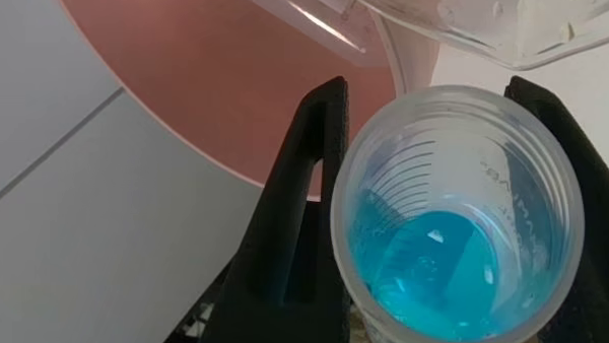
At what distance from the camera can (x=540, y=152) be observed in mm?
86

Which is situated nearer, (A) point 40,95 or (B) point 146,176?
(A) point 40,95

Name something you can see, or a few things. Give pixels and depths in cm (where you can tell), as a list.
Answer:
- clear blue-filled tube (457, 226)
- pink bowl (159, 40): 27.2 cm

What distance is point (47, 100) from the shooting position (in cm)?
37.1

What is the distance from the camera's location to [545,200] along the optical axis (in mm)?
87

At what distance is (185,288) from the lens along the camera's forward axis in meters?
0.671

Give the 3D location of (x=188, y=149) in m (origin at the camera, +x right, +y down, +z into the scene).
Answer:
(-0.091, -0.018, 0.537)

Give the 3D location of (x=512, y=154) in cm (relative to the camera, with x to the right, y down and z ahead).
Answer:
(3.0, -0.2, 9.2)

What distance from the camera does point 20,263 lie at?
16.59 inches

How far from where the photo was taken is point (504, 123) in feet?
0.290

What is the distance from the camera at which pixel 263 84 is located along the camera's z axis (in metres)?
0.275

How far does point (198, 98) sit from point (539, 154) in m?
0.204

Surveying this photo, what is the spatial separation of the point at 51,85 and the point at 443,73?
0.213 m

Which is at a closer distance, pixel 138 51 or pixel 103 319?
pixel 138 51

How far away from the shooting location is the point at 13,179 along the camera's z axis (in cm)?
38.0

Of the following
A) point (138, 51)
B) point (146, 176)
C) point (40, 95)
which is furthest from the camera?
point (146, 176)

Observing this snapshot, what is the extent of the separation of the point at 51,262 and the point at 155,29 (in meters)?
0.235

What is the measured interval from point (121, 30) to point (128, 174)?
0.731 feet
